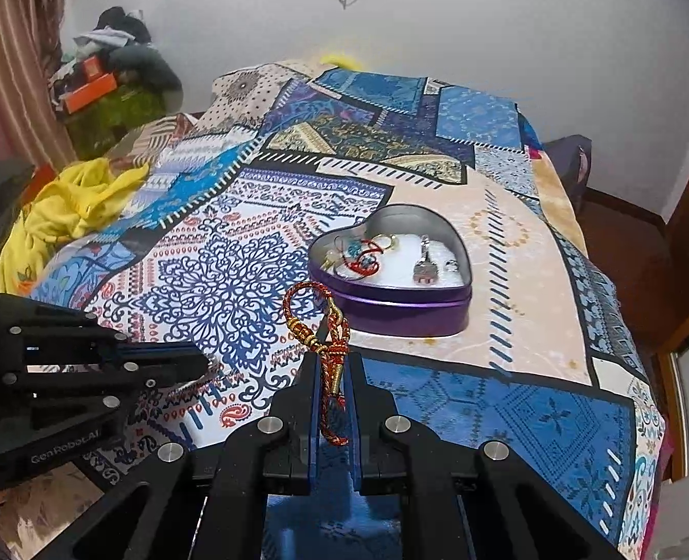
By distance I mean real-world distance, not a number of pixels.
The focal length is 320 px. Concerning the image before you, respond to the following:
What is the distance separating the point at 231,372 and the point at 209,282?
8.4cm

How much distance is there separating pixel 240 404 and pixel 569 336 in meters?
0.201

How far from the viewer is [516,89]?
109.7 centimetres

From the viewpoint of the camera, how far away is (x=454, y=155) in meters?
0.555

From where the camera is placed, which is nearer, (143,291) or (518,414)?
(518,414)

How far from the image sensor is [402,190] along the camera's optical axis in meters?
0.308

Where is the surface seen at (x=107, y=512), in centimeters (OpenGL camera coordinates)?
(-4.7, -4.7, -3.7)

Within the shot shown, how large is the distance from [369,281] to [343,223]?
10.2cm

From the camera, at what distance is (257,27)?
43.64 inches

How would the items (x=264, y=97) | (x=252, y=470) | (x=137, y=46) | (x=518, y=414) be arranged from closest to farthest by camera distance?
(x=252, y=470), (x=518, y=414), (x=264, y=97), (x=137, y=46)

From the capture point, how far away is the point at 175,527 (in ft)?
0.148

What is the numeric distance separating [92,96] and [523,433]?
1.804 meters

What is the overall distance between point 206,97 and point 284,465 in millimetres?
1875

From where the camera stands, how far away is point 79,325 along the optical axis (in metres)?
0.129

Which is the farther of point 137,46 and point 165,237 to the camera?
point 137,46

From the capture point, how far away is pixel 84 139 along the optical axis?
1.158 m

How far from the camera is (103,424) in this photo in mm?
85

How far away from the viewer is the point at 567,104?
1.050m

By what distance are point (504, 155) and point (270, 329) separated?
1.930 ft

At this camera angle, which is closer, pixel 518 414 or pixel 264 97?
pixel 518 414

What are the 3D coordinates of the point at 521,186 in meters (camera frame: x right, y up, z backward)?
(0.324, 0.169, -0.498)

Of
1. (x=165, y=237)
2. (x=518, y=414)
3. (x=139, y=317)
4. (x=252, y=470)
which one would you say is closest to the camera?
(x=252, y=470)

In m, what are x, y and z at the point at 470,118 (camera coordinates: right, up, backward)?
(0.283, 0.356, -0.602)
